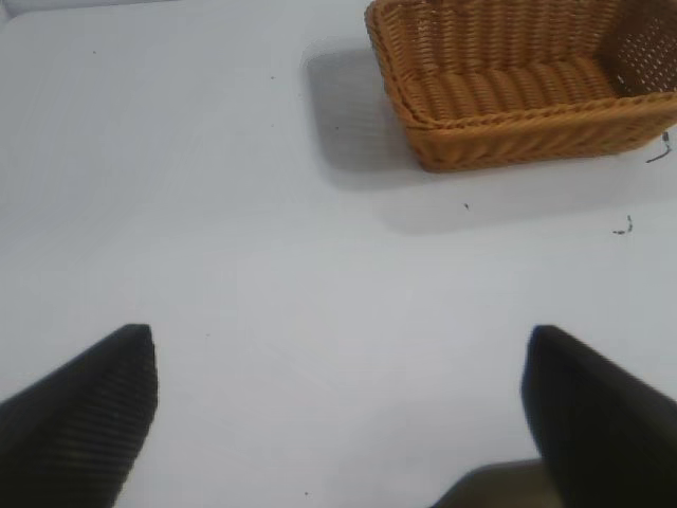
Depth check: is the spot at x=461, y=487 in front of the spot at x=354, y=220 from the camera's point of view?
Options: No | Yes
Yes
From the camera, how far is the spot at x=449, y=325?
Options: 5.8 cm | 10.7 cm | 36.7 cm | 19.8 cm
36.7 cm
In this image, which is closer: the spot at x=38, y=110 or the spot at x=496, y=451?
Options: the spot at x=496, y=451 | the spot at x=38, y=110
the spot at x=496, y=451
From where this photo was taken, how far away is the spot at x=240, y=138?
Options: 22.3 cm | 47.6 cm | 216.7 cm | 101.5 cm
47.6 cm
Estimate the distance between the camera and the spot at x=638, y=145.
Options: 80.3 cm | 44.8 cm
44.8 cm
